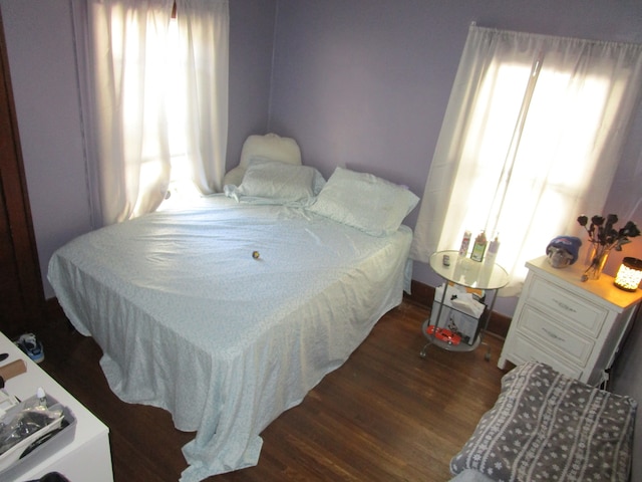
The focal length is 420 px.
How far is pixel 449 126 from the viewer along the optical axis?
2773 mm

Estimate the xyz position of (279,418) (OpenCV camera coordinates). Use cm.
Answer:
(-21, 88, 211)

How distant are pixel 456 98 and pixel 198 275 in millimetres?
1919

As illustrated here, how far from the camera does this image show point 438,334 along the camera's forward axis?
2.78 m

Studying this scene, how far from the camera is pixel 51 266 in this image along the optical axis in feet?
7.46

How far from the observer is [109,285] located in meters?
2.00

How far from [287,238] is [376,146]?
3.61ft

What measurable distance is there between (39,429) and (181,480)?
74cm

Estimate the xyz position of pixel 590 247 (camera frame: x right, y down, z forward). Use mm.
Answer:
(1578, 38, 2488)

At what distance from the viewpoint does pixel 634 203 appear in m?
2.36

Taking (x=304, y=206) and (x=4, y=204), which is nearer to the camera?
(x=4, y=204)

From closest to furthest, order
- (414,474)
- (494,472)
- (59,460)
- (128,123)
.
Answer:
(59,460), (494,472), (414,474), (128,123)

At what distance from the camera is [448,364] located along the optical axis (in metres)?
2.66

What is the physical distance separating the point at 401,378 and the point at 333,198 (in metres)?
1.27

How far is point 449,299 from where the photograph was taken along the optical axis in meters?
2.78

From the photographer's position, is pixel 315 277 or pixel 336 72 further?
pixel 336 72

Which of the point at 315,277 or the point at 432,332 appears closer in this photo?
the point at 315,277

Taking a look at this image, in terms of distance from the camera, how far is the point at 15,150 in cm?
212

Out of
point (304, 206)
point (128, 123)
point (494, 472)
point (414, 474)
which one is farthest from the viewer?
point (304, 206)

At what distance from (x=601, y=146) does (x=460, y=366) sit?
150 centimetres

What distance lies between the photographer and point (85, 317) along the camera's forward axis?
228 centimetres

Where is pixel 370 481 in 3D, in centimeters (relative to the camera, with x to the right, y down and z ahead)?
(22, 105, 186)

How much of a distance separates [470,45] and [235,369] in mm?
2290
